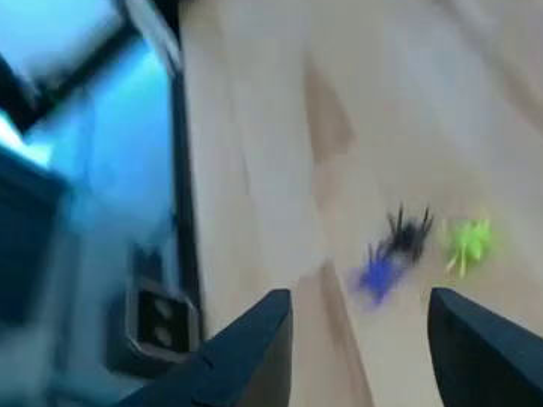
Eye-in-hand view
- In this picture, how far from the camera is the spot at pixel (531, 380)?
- 6.1 centimetres
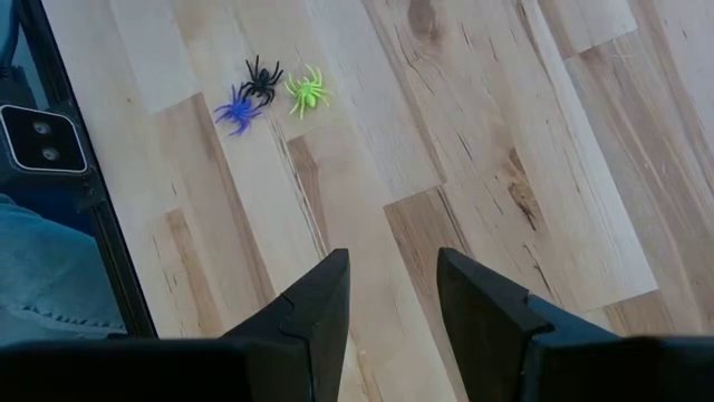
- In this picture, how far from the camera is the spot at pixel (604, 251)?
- 21.3 centimetres
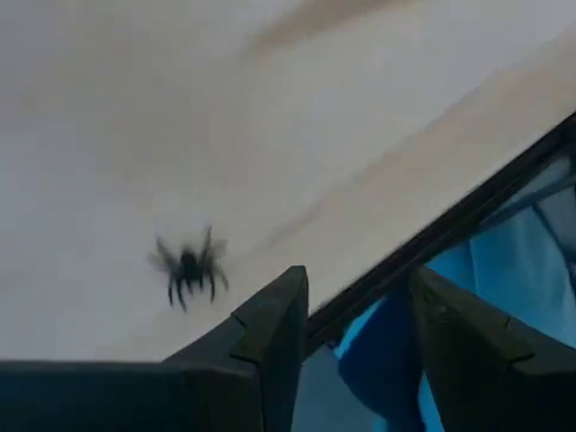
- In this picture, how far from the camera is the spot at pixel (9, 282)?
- 15.5 centimetres
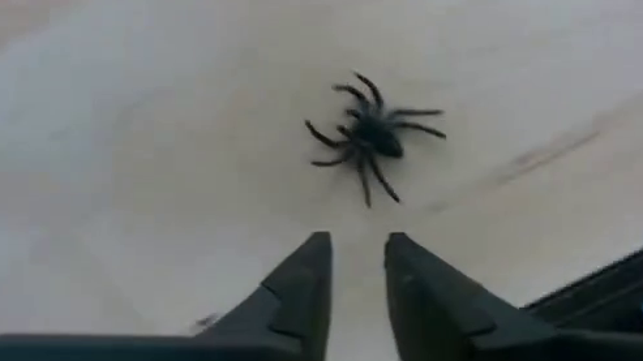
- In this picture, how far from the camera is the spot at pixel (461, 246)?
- 12.8 centimetres
